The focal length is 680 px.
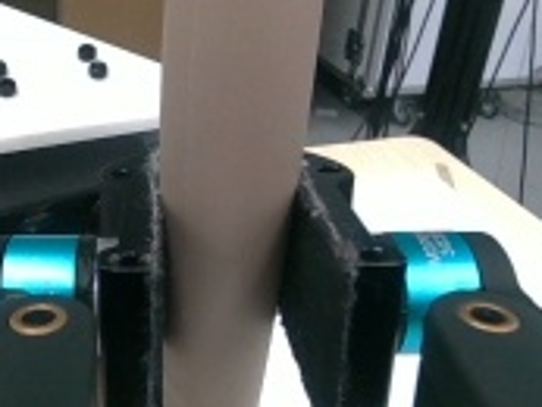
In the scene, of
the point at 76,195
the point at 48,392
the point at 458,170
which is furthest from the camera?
the point at 458,170

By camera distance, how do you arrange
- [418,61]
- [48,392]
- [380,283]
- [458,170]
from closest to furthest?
[48,392] → [380,283] → [458,170] → [418,61]

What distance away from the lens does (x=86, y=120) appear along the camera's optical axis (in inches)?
6.34

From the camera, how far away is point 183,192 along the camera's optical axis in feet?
0.299

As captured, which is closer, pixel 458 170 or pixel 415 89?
pixel 458 170

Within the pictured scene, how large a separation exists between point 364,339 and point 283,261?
0.075 feet

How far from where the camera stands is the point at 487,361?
0.068m

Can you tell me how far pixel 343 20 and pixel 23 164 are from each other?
225.5 centimetres

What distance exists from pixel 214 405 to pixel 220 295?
0.028m

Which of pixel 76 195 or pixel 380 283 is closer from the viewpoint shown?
pixel 380 283

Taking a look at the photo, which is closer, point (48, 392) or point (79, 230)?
point (48, 392)

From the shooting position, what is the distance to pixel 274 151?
8.9 cm

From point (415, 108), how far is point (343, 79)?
0.504 meters

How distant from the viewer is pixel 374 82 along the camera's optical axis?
7.284 feet

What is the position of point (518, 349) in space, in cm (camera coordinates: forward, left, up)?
(7.0, -2.3, -1.4)

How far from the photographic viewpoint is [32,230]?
18.1 cm

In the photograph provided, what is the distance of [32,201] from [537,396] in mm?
139

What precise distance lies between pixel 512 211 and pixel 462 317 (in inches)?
26.60

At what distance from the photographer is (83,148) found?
0.574 ft

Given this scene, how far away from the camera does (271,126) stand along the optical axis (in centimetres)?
8.7

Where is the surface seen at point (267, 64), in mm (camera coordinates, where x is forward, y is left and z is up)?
(83, 1, 17)

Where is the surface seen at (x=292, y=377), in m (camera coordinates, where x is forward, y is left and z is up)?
(0.457, -0.012, -0.113)

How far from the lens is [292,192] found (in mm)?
96
